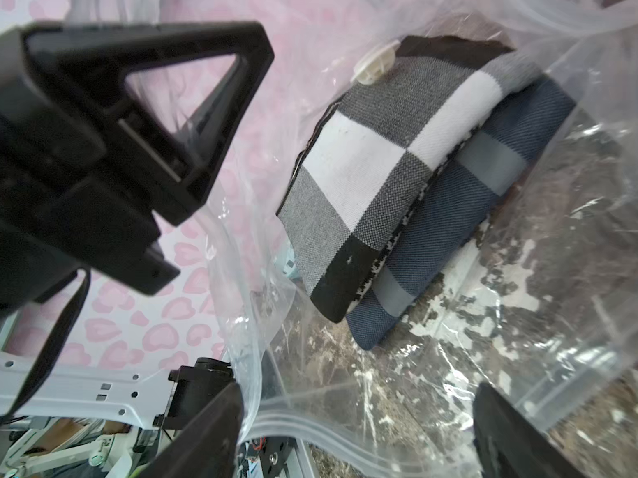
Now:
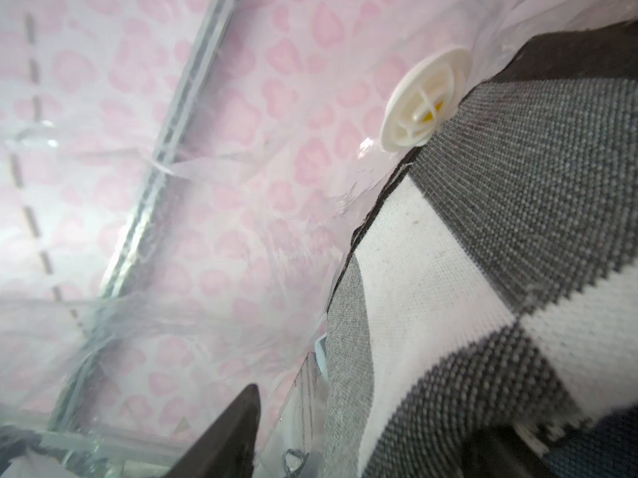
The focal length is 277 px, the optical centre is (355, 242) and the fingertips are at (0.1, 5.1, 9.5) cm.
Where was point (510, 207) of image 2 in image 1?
[392, 109]
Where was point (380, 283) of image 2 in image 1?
[326, 169]
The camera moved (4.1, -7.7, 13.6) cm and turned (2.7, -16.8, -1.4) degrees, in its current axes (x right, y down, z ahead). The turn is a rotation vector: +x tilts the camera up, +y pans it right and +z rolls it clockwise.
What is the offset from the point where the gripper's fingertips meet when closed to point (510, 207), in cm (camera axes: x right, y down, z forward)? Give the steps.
In image 1: (392, 109)
Lens distortion: small, but non-square pixels can throw off triangulation
Depth by eye ≈ 11.4 cm
Right of the camera = (x - centre x) × depth / focal length = (510 - 355) × 11.4 / 277 = 6.4 cm
Down from the camera = (y - centre y) × depth / focal length = (207 - 242) × 11.4 / 277 = -1.4 cm
Offset = (right, down, depth) - fingertips = (6.4, -1.4, 11.4) - (0.1, 5.1, 9.5) = (6.3, -6.5, 1.9) cm
Is that point where the fingertips would close? no
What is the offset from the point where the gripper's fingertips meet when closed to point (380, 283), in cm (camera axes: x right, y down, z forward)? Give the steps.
In image 1: (326, 169)
Lens distortion: small, but non-square pixels can throw off triangulation
Depth by eye ≈ 17.6 cm
Right of the camera = (x - centre x) × depth / focal length = (380 - 355) × 17.6 / 277 = 1.6 cm
Down from the camera = (y - centre y) × depth / focal length = (283 - 242) × 17.6 / 277 = 2.6 cm
Offset = (right, down, depth) - fingertips = (1.6, 2.6, 17.6) - (0.1, 5.1, 9.5) = (1.5, -2.5, 8.1) cm
Is that point where the fingertips would close? no
